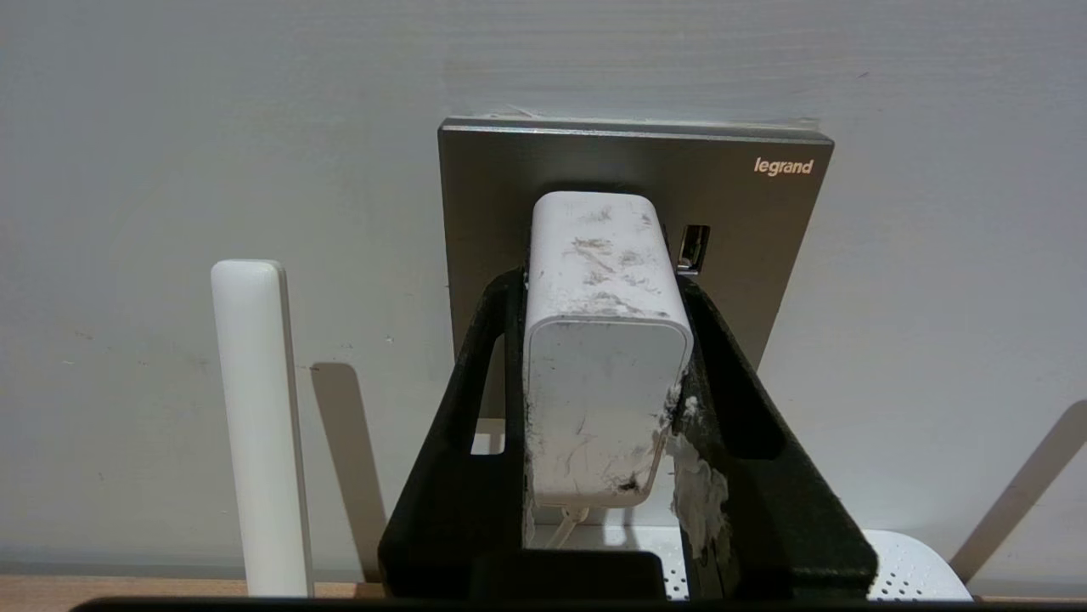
the adapter how wide
(a) 0.9 cm
(b) 0.5 cm
(c) 2.9 cm
(d) 1.7 cm
Answer: (c) 2.9 cm
What's the length of the vector from the grey wall socket to the adapter?
(a) 9.1 cm
(b) 6.2 cm
Answer: (b) 6.2 cm
Estimate the actual length of the adapter.
(a) 9.6 cm
(b) 6.9 cm
Answer: (b) 6.9 cm
So how far away from us is the grey wall socket in this picture?
(a) 23.4 cm
(b) 13.8 cm
(c) 8.1 cm
(d) 4.8 cm
Answer: (b) 13.8 cm
